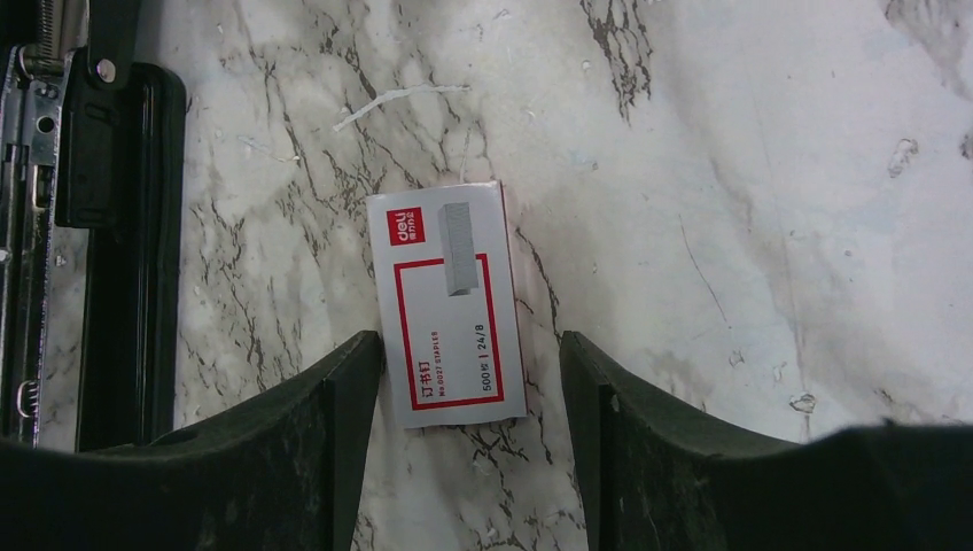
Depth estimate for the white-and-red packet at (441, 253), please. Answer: 143 millimeters
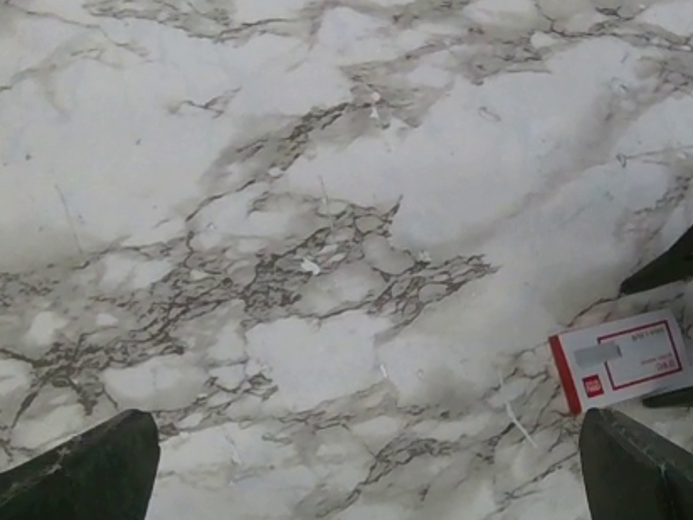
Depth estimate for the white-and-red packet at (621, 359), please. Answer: 356 millimeters
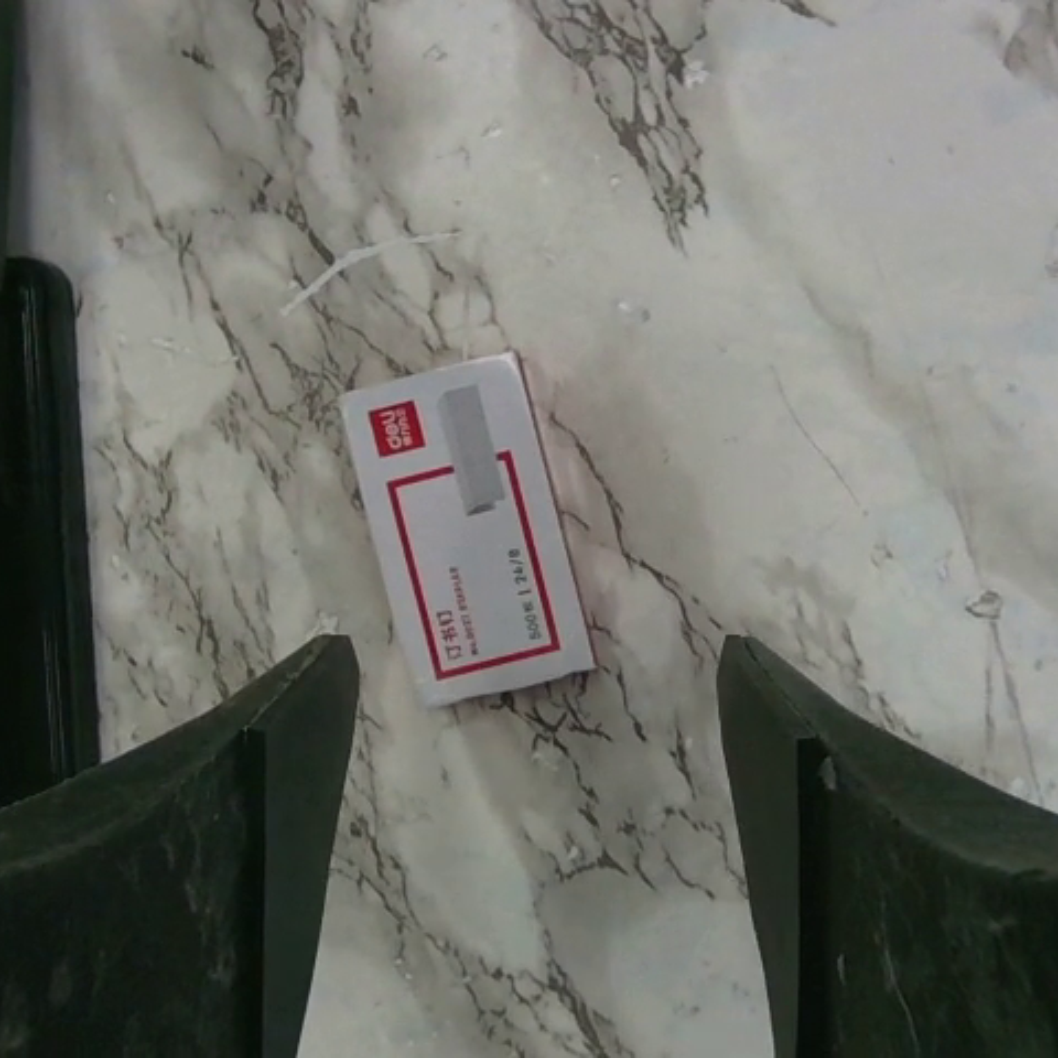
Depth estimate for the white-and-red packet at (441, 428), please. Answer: 199 millimeters
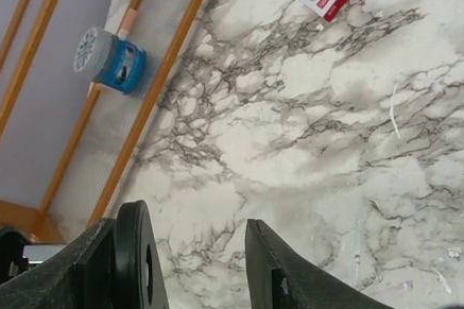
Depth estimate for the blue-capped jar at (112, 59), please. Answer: 552 millimeters
